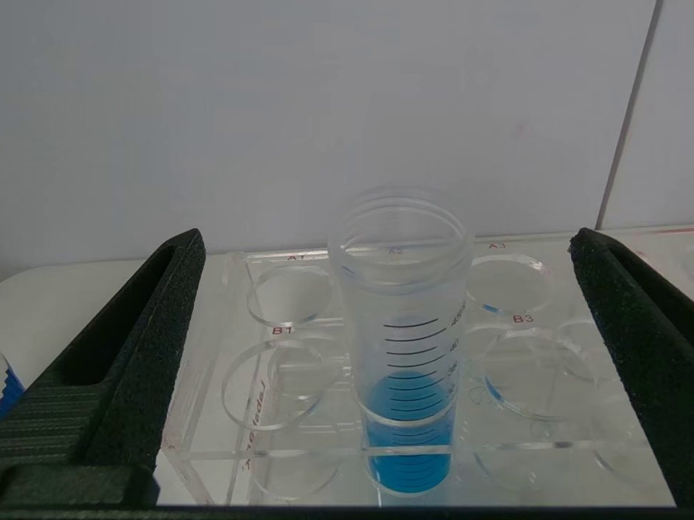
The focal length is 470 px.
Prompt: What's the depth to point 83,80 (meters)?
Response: 0.237 meters

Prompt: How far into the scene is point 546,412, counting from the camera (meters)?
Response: 0.196 meters

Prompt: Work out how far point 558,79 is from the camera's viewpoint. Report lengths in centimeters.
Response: 22.9 centimeters

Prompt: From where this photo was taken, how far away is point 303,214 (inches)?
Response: 11.3 inches

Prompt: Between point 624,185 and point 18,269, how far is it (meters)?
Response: 0.396 meters

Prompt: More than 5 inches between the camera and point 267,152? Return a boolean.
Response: true

